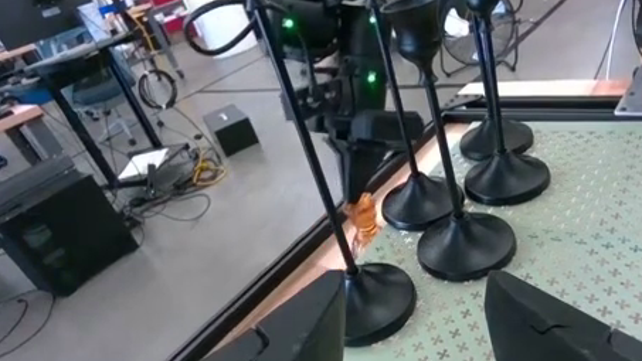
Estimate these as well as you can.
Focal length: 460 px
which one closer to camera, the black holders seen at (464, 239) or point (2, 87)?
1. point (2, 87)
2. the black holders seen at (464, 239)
2
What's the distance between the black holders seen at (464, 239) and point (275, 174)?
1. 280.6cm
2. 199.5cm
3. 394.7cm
1
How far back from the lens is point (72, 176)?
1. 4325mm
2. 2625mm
2
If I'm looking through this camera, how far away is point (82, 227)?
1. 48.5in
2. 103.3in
2
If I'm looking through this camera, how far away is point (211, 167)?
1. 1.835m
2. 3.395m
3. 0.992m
2
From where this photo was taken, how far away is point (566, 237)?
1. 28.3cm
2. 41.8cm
1
